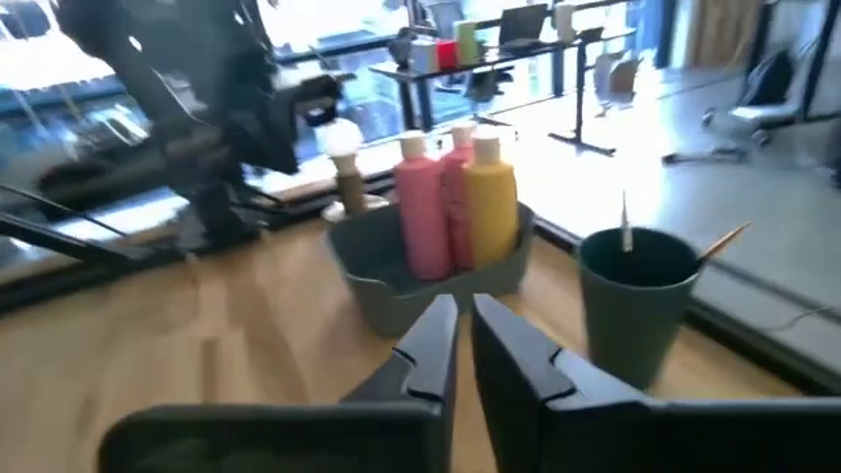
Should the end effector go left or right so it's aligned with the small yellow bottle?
right
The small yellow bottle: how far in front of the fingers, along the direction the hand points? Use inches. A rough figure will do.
11 inches
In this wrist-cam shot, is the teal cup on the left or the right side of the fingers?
right
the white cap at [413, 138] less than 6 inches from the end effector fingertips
no
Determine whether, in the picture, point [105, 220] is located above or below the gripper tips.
above
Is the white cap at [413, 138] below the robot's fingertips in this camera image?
no
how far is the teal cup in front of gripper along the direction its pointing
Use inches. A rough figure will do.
6 inches
